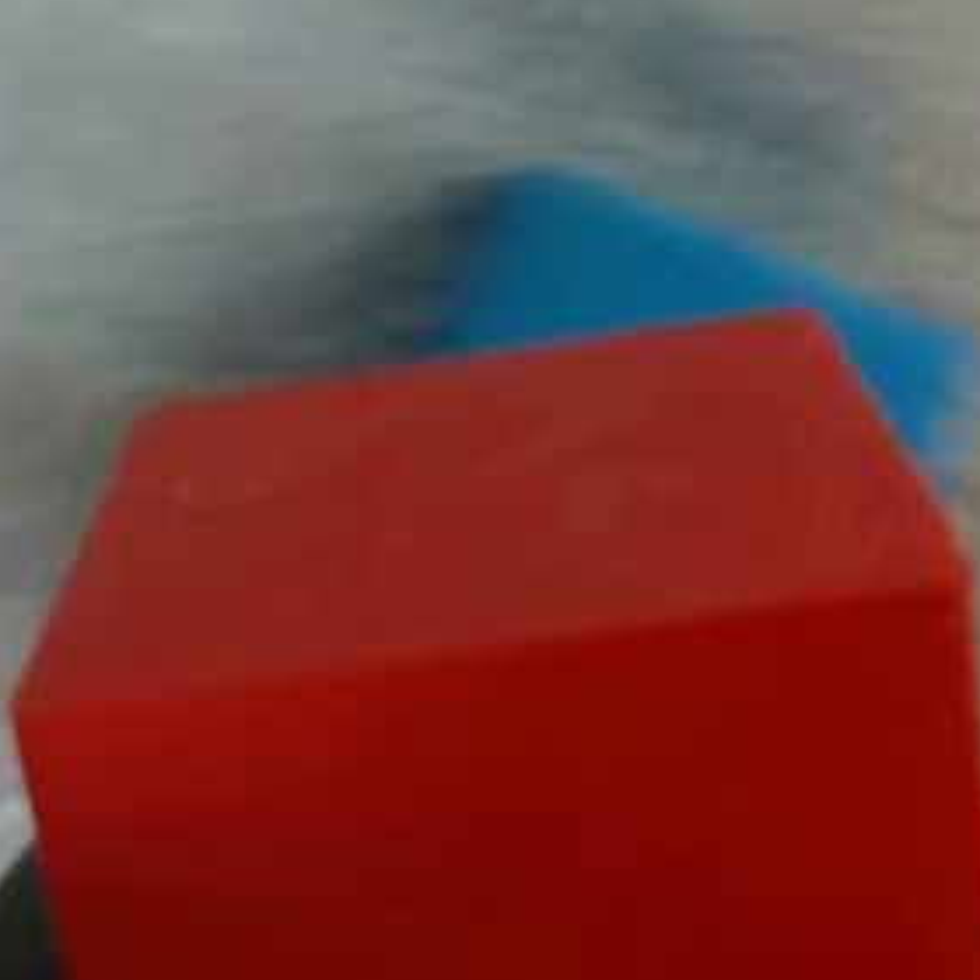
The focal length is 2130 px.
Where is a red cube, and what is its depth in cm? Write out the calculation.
Location: (523, 708)
Opposite edges: (36, 811), (977, 689)
Apparent size = sqrt((977 - 36)^2 + (811 - 689)^2) = 949 px
Real size ≈ 3.7 cm
Distance from the camera = focal length * real size / apparent size = 2130 * 3.7 / 949 = 8.3 cm
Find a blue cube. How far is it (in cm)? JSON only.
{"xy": [677, 288], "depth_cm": 18.0}
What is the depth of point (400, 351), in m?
0.215
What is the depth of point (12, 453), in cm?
21.2
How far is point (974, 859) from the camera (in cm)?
8.2
